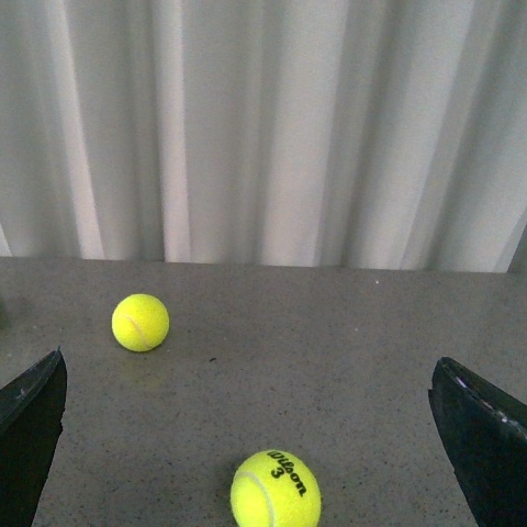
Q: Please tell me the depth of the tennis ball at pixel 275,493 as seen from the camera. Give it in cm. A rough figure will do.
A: 31 cm
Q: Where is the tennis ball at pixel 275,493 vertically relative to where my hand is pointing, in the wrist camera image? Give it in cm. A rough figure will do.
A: down: 23 cm
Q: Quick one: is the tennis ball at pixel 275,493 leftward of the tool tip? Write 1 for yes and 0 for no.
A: 0
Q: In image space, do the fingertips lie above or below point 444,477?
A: above
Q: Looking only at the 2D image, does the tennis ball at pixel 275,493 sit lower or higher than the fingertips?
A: lower
